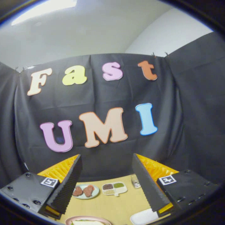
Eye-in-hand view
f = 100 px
Q1. In this picture, how far from the camera is the point at (61, 120)?
A1. Its depth is about 70.7 centimeters.

Q2. If I'm looking through this camera, how far away is the point at (154, 117)?
A2. The point at (154, 117) sits about 80.1 centimeters away.

Q3. Estimate depth: the point at (71, 47).
A3. 155.8 centimeters, roughly.

Q4. camera to the point at (136, 124) distance pls
A4. About 77.8 centimeters from the camera.

Q5. Determine whether the point at (81, 61) is positioned at a distance of less than 200 centimeters from the camera. Yes or no?
A5. Yes

Q6. Camera-to-point at (89, 131) range?
A6. I'd say 72.3 centimeters.

Q7. Checking: how far is the point at (65, 137) from my camera right now?
A7. Somewhere near 70.3 centimeters.

